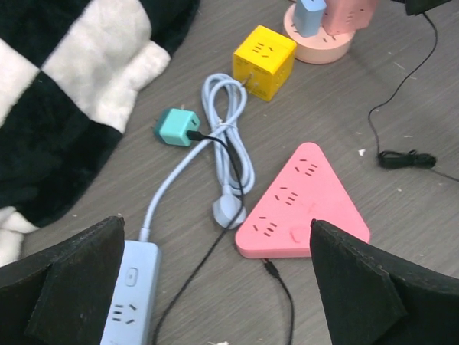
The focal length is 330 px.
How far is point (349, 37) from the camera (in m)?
0.45
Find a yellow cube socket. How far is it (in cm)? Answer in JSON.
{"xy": [263, 57], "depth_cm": 40.1}
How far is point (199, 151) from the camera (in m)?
0.39
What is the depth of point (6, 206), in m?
0.35
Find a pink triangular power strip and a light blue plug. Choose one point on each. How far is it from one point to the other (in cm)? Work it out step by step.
Pink triangular power strip: at (306, 195), depth ≈ 35.5 cm
Light blue plug: at (308, 19), depth ≈ 42.5 cm
Gap in the image plane ≈ 22.6 cm
Depth gap = 42.5 − 35.5 = 7.0 cm
Total distance = √(gap in the image plane² + depth gap²) = √(22.6² + 7.0²) = 23.7 cm
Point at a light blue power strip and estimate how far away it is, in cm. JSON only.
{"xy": [123, 343], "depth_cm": 31.8}
